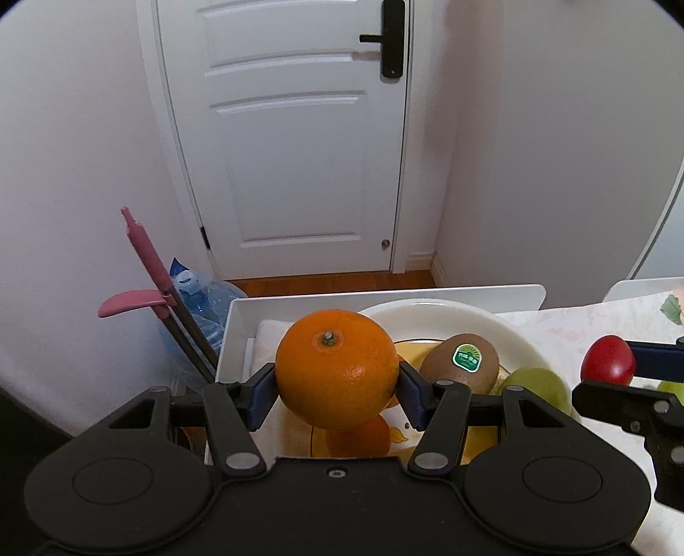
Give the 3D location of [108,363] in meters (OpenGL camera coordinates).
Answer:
(-0.569, -0.200, -0.603)

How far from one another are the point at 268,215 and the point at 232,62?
592 millimetres

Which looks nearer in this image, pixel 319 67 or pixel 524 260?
pixel 524 260

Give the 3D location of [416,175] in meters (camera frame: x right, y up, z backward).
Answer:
(0.273, 0.375, -1.108)

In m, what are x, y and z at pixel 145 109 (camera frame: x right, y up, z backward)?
(-0.616, 0.547, -0.768)

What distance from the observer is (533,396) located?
0.08 m

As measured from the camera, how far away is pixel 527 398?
0.08 m

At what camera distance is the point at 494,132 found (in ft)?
2.47

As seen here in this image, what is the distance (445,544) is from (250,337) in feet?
0.72

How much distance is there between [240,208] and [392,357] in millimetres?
1133

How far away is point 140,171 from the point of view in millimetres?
795

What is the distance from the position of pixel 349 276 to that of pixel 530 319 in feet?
3.82

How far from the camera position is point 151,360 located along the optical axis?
2.678 feet

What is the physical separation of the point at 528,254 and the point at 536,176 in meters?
0.19

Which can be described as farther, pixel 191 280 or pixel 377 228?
pixel 377 228

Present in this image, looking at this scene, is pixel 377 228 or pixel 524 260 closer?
pixel 524 260

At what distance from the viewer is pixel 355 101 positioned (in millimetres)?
908

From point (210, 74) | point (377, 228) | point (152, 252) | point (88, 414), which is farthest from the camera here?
point (377, 228)

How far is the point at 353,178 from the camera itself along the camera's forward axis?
1.10 meters

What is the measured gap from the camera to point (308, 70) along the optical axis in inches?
32.49

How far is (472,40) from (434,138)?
1.273ft

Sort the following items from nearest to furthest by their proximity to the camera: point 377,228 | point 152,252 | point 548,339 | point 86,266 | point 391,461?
point 391,461 < point 548,339 < point 152,252 < point 86,266 < point 377,228

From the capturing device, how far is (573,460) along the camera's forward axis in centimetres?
4.8
